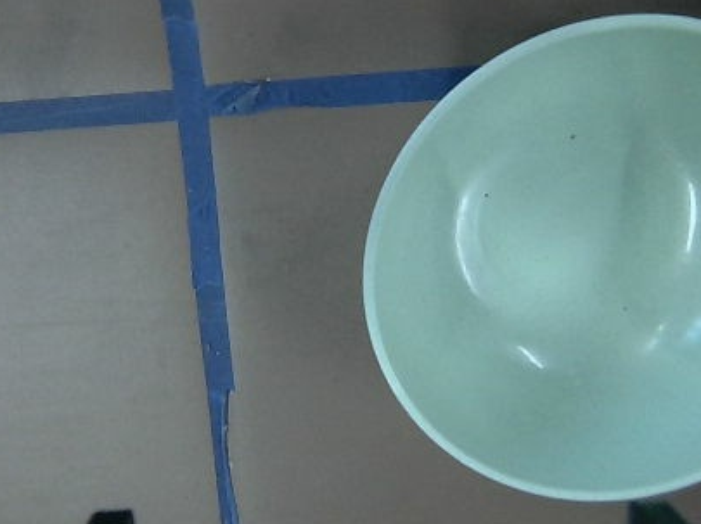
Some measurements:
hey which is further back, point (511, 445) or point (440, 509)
Point (440, 509)
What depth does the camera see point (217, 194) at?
263 mm
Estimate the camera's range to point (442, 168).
250 mm
